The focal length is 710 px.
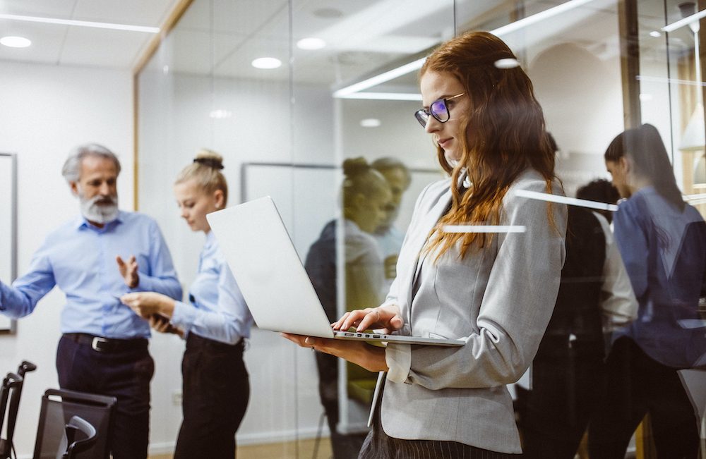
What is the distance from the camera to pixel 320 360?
8.63ft

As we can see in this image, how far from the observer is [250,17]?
9.48 feet

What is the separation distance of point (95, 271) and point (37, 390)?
809 mm

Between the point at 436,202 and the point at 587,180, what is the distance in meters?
0.31

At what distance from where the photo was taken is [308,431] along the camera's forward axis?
2.62 m

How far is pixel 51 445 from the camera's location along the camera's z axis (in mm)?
2186

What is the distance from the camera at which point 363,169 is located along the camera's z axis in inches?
94.1

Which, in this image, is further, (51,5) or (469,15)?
(51,5)

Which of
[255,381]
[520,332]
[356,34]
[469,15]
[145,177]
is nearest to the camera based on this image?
[520,332]

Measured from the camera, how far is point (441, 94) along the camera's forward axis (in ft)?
4.25

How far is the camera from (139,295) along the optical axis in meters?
2.61

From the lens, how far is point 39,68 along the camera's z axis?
11.3 ft

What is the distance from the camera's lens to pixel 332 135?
2506 millimetres

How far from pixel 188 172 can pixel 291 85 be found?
544mm

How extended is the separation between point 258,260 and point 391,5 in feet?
3.92

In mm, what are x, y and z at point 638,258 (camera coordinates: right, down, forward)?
(523, 53, 1301)

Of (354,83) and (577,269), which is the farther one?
(354,83)

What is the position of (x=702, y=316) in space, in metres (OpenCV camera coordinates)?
(0.58, 0.14, 1.18)

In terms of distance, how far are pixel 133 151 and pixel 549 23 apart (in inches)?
105

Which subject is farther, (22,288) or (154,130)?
(154,130)

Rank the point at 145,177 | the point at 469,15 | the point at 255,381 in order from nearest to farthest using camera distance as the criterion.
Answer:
the point at 469,15, the point at 255,381, the point at 145,177

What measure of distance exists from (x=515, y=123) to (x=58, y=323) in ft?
8.78

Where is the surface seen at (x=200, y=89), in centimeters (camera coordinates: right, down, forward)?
(-72, -67, 338)
